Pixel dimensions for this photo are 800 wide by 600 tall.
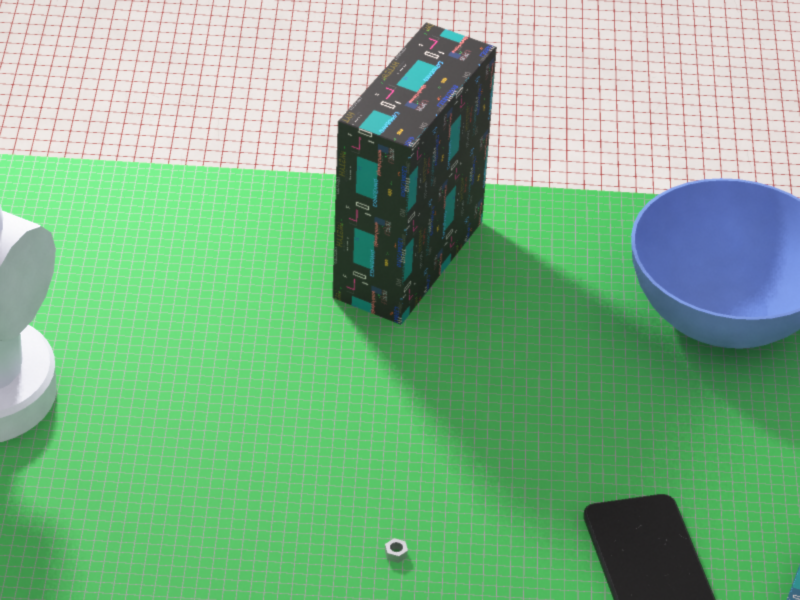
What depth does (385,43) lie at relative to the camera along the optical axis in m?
3.643

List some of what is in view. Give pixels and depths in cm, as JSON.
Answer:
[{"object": "nut", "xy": [398, 546], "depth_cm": 197.0}]

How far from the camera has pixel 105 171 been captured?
90.19 inches

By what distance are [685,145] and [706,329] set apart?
56.49 inches

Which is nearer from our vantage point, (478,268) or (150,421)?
(150,421)

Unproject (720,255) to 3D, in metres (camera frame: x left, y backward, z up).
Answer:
(-0.281, -2.220, 0.039)

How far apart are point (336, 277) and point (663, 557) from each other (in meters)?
0.391

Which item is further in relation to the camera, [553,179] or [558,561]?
[553,179]

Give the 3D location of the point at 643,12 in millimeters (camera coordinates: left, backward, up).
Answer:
(-358, -3723, 423)

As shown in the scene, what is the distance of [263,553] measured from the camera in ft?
6.444

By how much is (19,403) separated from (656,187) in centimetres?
157.0

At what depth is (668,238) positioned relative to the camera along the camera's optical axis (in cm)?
220.3

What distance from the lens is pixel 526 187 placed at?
2298 millimetres

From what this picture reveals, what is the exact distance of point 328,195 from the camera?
2279mm

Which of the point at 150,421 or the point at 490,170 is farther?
the point at 490,170

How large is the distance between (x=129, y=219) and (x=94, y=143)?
1.229 m

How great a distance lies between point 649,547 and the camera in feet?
6.476

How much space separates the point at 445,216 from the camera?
2162 mm
